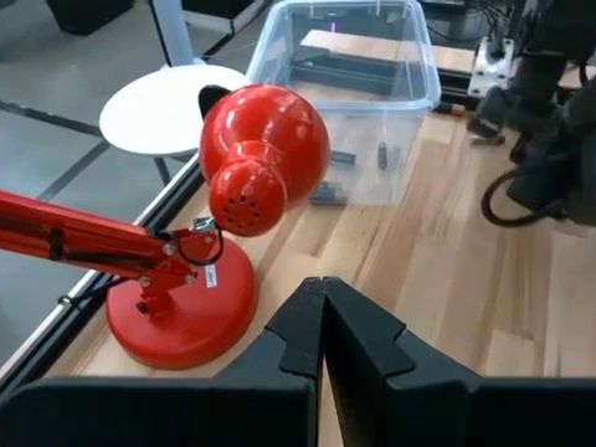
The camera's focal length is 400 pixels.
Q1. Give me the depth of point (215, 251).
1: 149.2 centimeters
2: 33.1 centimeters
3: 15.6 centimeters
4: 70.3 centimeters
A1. 2

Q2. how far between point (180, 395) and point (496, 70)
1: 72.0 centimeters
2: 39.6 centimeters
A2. 1

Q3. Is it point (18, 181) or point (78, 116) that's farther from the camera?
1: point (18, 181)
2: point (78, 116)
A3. 2

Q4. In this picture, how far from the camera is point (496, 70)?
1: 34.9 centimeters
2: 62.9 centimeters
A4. 2

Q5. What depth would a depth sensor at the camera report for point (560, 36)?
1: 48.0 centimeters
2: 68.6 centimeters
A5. 1

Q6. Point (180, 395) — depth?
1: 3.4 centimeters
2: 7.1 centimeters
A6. 1

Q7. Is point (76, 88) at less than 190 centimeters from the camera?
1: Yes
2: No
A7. 2

